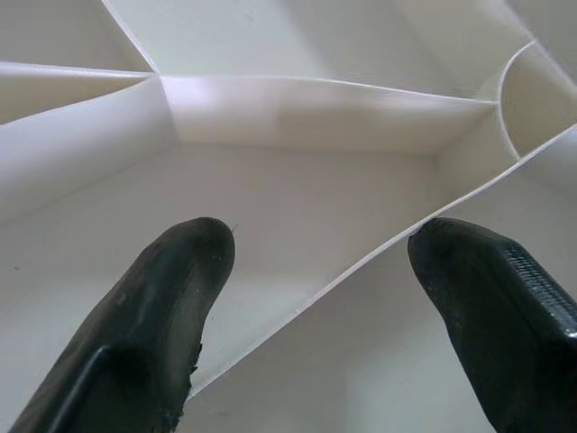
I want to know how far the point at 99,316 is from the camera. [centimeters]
6.0 centimeters from the camera.
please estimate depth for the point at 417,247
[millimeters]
Depth: 97 millimeters.
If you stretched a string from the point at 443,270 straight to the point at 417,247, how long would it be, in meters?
Roughly 0.013 meters.
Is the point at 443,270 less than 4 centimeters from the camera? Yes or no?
No
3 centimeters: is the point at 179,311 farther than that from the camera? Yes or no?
Yes
